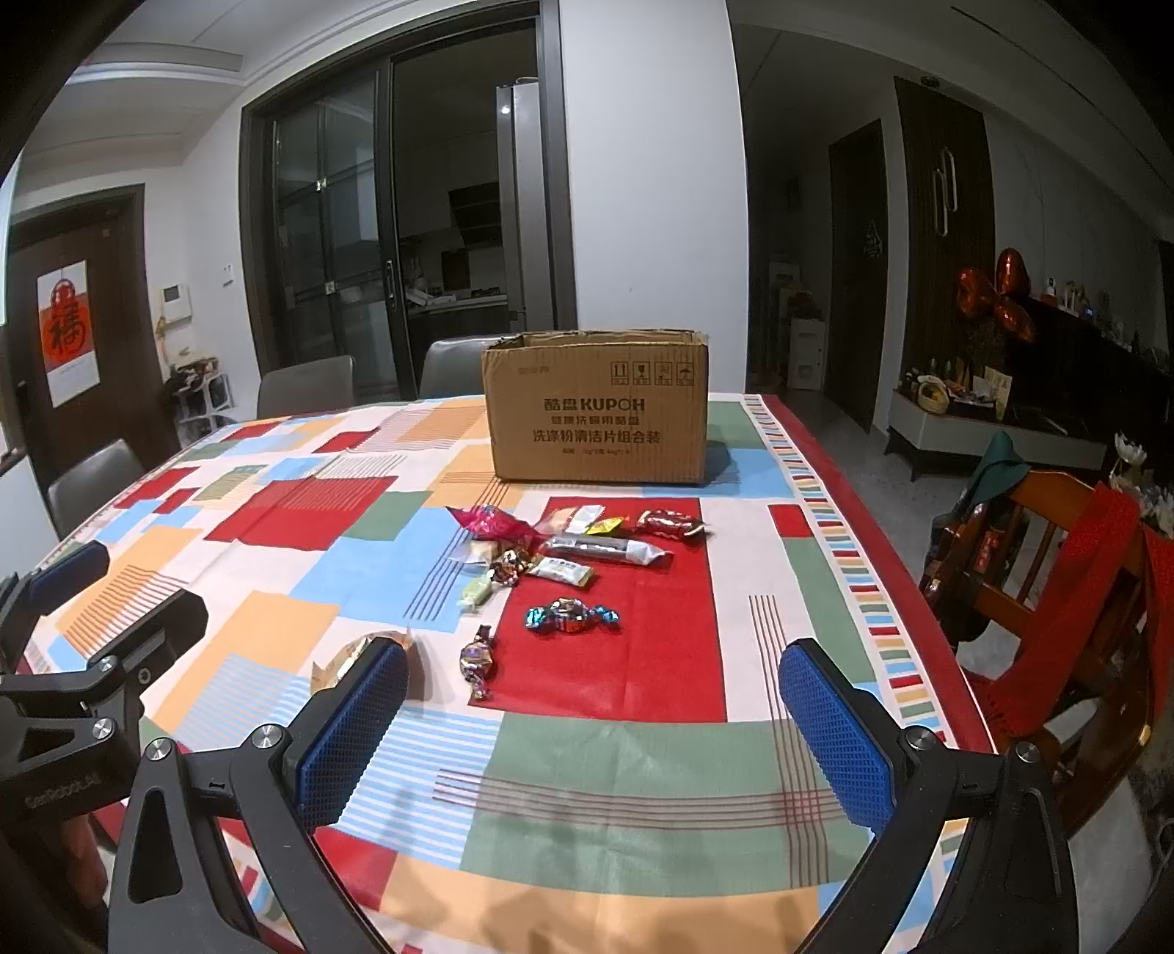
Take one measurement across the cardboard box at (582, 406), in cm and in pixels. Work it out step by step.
Real size ≈ 22.6 cm
Edge pixels: (487, 406), (706, 406)
Size in the image = 706 - 487 = 219 px
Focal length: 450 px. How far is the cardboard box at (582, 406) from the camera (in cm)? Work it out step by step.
Depth = focal length × real size / size in the image = 450 × 22.6 / 219 = 46.4 cm
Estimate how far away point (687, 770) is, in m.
0.21
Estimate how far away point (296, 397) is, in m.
0.95
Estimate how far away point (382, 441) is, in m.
0.68
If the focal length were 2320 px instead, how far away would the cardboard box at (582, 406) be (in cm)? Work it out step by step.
Depth = focal length × real size / size in the image = 2320 × 22.6 / 219 = 239.4 cm
